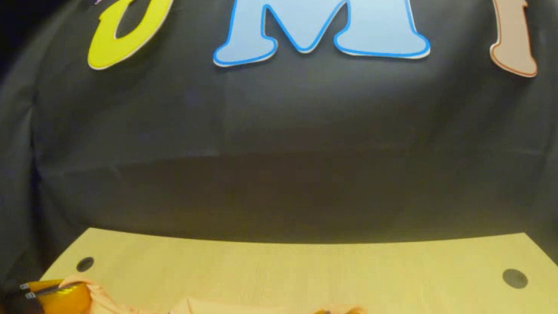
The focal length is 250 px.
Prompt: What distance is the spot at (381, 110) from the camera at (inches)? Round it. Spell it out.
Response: fourteen inches

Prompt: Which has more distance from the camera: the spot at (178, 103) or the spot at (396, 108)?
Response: the spot at (178, 103)

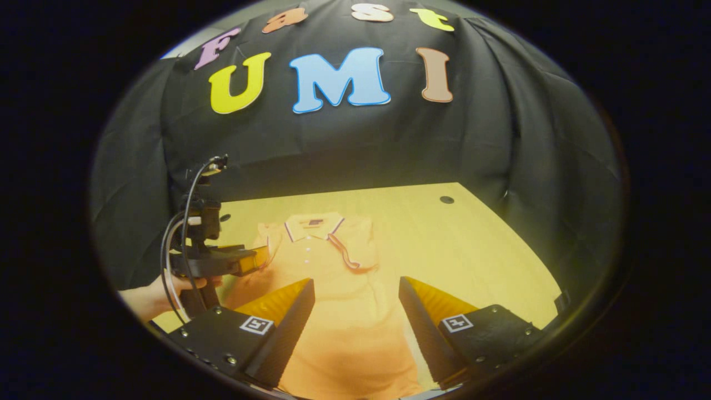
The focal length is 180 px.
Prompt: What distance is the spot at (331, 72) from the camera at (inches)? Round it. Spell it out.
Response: eighteen inches

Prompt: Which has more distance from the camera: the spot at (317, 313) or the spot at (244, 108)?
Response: the spot at (244, 108)

